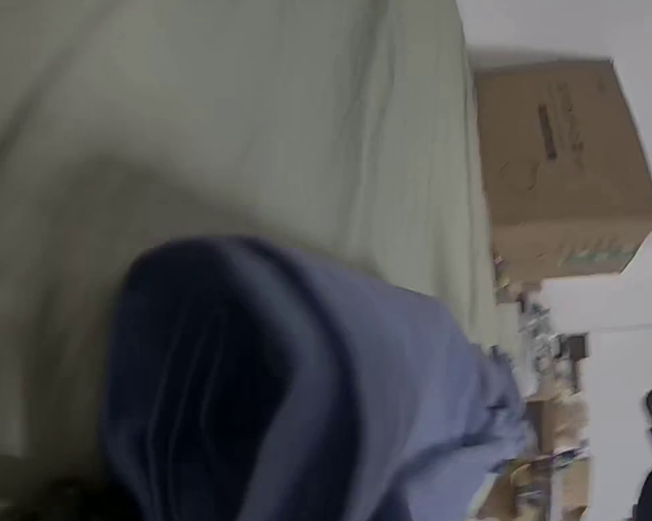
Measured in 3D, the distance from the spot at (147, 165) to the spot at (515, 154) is 108.7 cm.
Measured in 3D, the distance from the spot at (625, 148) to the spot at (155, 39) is 116.1 cm.
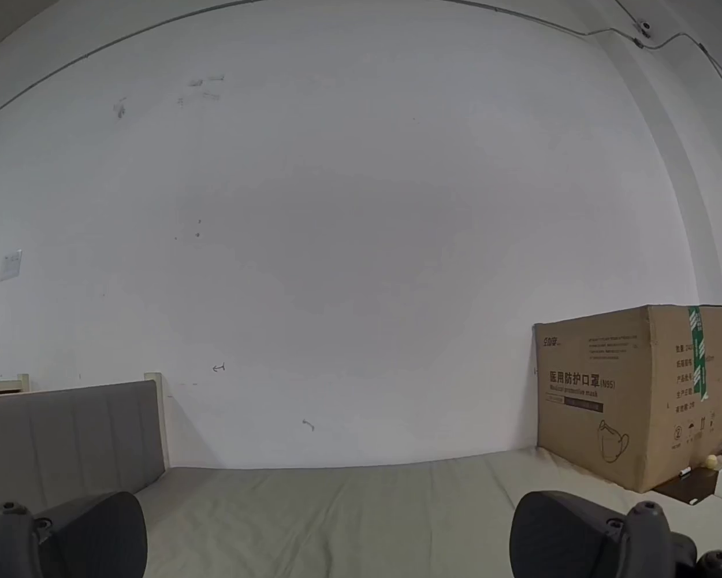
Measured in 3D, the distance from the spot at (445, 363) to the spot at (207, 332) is 92.2 cm.
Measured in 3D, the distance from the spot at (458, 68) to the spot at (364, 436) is 186.8 cm.
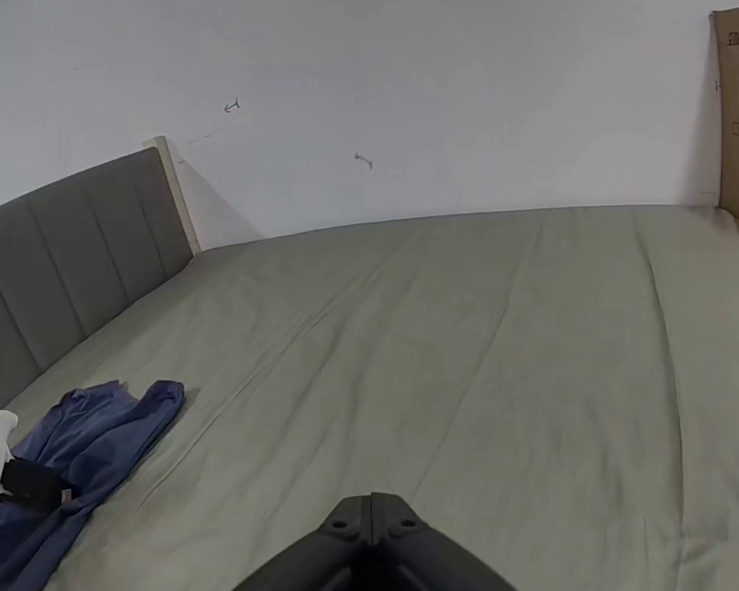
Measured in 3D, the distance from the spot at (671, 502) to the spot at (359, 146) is 99.2 cm.
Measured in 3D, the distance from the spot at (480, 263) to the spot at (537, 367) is 31.9 cm.
